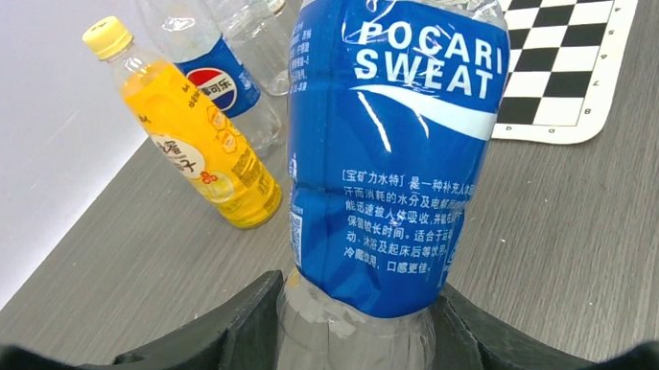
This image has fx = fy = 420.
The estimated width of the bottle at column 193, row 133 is 2.4 inches.
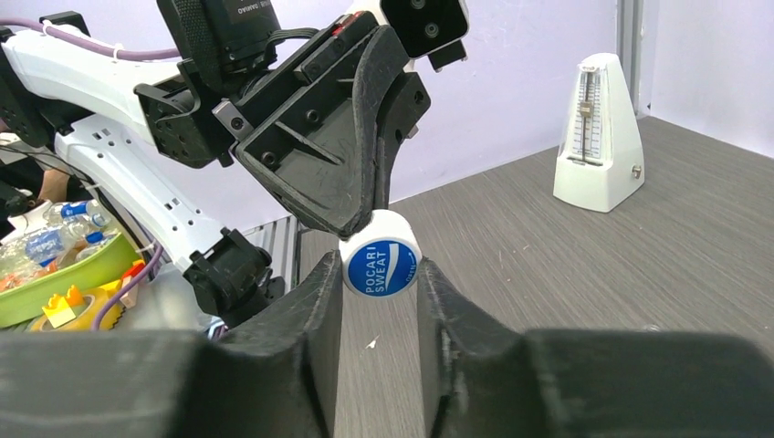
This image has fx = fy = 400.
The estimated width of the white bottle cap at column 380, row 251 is 1.2 inches.
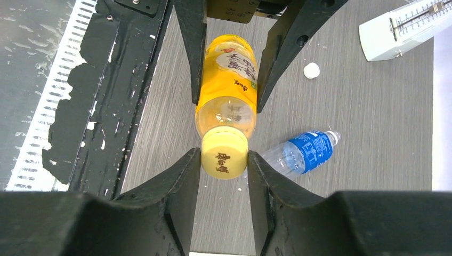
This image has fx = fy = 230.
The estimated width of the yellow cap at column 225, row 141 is 1.1 inches.
